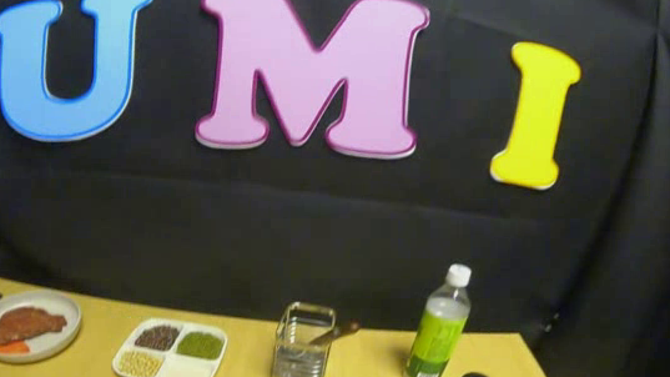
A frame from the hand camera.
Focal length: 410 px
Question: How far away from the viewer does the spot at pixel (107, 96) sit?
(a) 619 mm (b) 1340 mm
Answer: a

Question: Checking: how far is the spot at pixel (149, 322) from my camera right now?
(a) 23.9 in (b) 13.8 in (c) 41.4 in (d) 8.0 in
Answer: a

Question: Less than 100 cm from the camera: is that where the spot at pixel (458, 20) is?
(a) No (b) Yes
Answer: b

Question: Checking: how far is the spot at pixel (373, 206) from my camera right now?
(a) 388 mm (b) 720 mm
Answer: b

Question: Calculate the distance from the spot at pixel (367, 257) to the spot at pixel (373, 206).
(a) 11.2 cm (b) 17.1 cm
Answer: a

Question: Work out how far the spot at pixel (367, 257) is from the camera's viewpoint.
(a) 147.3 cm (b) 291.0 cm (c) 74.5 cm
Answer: c

